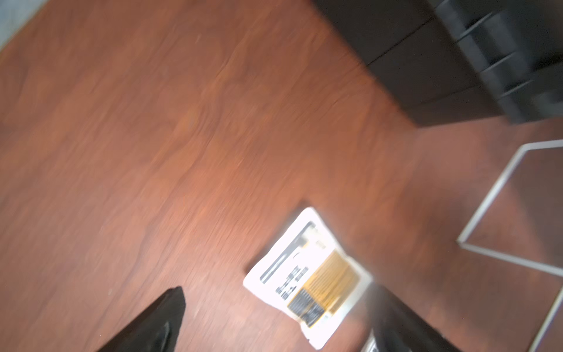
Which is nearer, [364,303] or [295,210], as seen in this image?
[295,210]

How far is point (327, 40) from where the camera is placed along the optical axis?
0.218 m

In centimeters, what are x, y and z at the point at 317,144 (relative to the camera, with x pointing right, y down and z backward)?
(4.4, -3.7, -22.0)

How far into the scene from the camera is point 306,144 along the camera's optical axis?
0.216 m

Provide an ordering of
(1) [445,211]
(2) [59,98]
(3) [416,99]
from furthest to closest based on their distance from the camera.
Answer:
(1) [445,211], (3) [416,99], (2) [59,98]

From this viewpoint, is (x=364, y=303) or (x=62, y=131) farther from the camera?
(x=364, y=303)

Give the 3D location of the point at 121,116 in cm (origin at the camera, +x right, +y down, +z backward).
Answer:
(-13.4, -5.2, -17.0)

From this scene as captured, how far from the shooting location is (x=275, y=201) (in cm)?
20.9

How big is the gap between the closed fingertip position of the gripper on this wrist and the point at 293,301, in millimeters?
137

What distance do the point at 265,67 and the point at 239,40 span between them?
0.109 feet

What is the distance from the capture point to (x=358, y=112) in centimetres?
23.2

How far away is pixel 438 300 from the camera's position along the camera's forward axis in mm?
281

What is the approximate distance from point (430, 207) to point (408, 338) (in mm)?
261

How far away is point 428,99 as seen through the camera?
206 millimetres

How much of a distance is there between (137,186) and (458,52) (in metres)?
0.281

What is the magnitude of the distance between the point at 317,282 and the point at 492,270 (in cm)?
31.6

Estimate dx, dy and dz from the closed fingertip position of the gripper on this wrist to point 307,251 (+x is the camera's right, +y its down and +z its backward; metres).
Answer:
(0.032, 0.021, -0.116)

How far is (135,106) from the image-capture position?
172 millimetres

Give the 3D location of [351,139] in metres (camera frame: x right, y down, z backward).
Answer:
(0.087, -0.045, -0.231)

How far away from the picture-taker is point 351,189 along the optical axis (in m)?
0.234

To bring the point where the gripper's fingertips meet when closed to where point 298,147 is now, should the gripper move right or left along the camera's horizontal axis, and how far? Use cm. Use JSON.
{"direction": "right", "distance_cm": 2.3}

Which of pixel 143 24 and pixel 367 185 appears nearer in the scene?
pixel 143 24

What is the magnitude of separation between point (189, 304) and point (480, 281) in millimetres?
418

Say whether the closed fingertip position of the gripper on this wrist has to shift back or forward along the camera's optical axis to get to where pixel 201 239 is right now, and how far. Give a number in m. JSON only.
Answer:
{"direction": "forward", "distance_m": 0.095}

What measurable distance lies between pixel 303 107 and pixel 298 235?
0.423 ft

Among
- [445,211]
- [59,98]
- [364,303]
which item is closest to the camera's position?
[59,98]

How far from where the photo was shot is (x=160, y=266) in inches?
7.13
